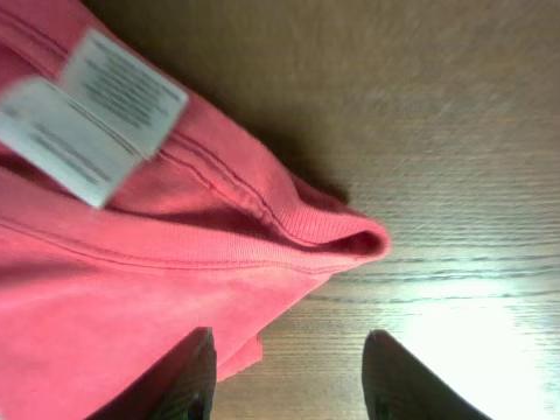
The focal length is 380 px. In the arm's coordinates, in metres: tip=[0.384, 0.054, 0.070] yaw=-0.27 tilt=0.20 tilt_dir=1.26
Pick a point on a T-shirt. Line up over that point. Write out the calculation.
T-shirt: at (67, 286)
Where the gripper would land: (287, 255)
Error right in the picture ≈ -0.098 m
Error up in the picture ≈ -0.016 m
Picture right, in the arm's axes = (cos(yaw), sin(yaw)) = (cos(-0.27), sin(-0.27)) = (0.964, -0.267)
Picture up, in the arm's axes = (-sin(yaw), cos(yaw)) = (0.267, 0.964)
Move = error right × picture right + error up × picture up = -0.098 × (0.964, -0.267) + (-0.016) × (0.267, 0.964) = (-0.099, 0.011) m
Goal = tip + move = (0.384, 0.054) + (-0.099, 0.011) = (0.285, 0.065) m
Length of the move = √((-0.099)² + 0.011²) = 0.100 m
Lined up before moving (within 0.02 m)? 0.100 ≥ 0.02, so no
